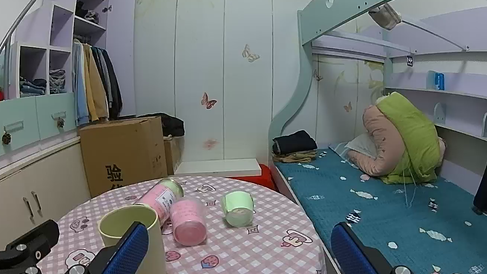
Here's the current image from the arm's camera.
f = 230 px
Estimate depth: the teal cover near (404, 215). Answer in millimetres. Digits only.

846

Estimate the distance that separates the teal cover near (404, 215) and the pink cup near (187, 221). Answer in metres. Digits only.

1.008

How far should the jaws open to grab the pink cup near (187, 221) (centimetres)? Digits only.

5.6

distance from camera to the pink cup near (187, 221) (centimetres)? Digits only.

35.0

